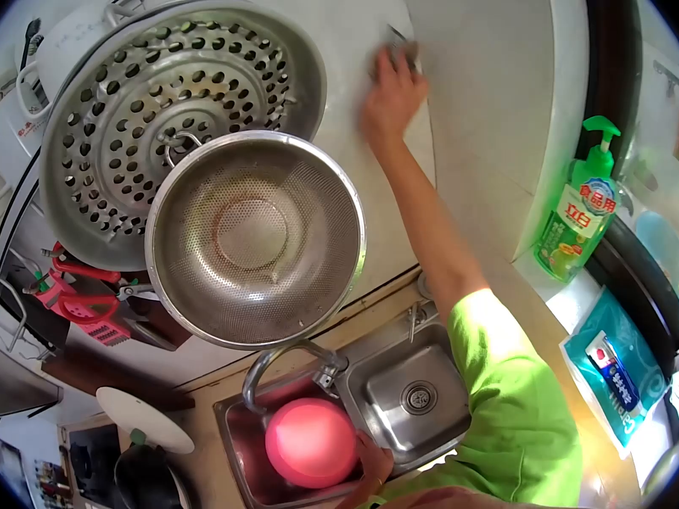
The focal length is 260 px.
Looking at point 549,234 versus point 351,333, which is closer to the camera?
point 549,234

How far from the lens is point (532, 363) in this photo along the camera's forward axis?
16.1 cm

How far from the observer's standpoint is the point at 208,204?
0.762ft

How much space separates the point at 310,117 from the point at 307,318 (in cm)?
19.8

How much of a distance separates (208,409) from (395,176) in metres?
0.769

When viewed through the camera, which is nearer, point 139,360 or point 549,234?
point 549,234

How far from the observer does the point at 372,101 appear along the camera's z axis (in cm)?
28.5

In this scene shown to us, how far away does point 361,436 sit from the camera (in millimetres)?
507

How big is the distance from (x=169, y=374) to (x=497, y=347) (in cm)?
74.7

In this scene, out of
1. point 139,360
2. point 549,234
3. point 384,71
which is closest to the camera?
point 384,71

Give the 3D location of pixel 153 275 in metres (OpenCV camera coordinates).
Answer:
(-0.148, 0.018, 0.171)

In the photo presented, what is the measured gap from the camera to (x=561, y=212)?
247 mm

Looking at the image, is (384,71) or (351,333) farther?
(351,333)

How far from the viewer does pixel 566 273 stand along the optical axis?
0.294 meters

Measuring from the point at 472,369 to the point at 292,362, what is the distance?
1.744 ft

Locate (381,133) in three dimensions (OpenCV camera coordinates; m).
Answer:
(0.053, -0.150, 0.299)

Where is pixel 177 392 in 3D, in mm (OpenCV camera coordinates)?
(-462, 405, 572)

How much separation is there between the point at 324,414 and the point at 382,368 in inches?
8.77

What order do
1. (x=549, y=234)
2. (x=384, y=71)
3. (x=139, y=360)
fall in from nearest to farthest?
(x=384, y=71) < (x=549, y=234) < (x=139, y=360)

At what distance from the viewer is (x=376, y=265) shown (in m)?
0.595

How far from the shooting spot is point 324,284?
27.5cm

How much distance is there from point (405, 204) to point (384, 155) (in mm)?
68

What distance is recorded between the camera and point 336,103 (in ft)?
1.038
